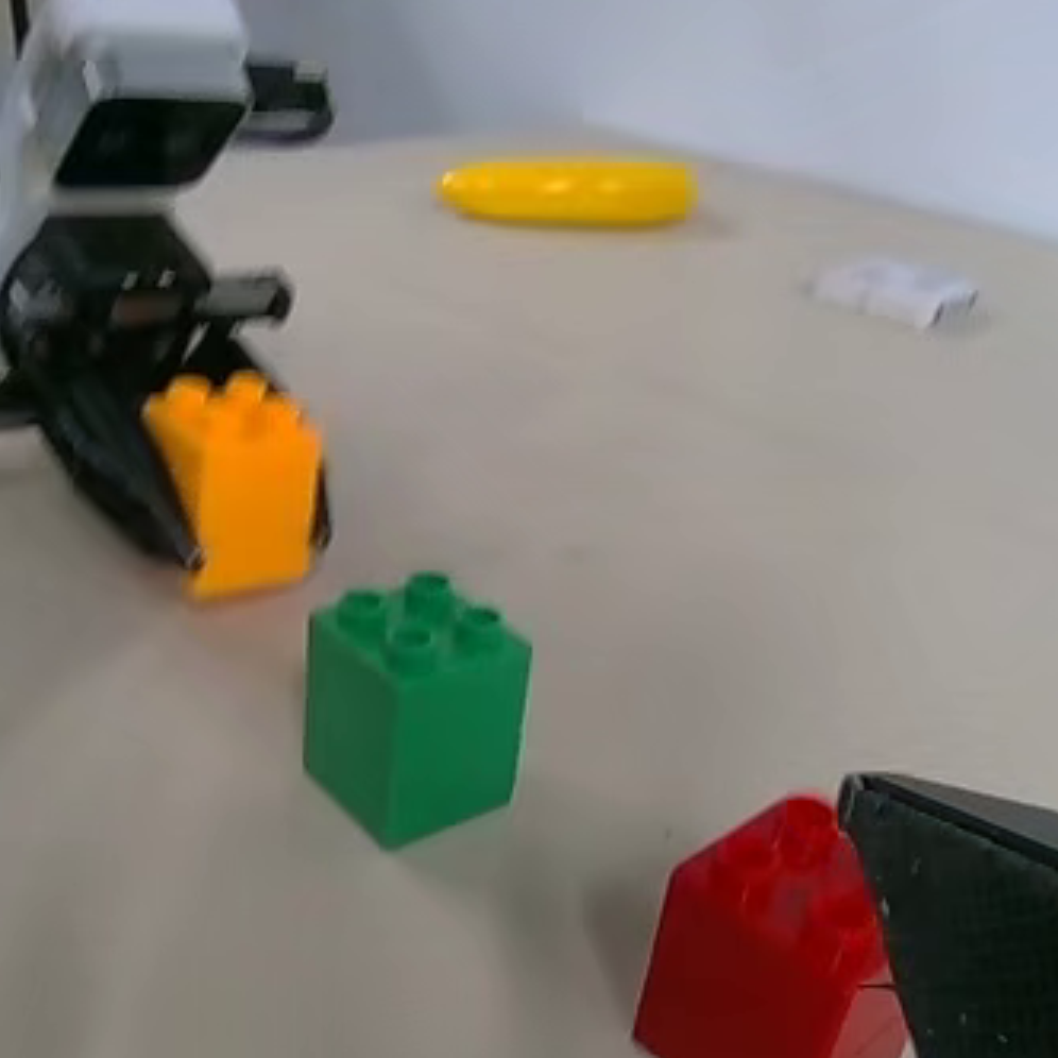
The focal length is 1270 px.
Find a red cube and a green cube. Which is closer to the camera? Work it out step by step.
Red cube: pixel (772, 1008), depth ≈ 17.8 cm
Green cube: pixel (419, 673), depth ≈ 22.7 cm
Comparison: 17.8 < 22.7
Closer: red cube
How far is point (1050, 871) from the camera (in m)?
0.076
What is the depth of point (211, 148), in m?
0.306
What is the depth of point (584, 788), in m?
0.261
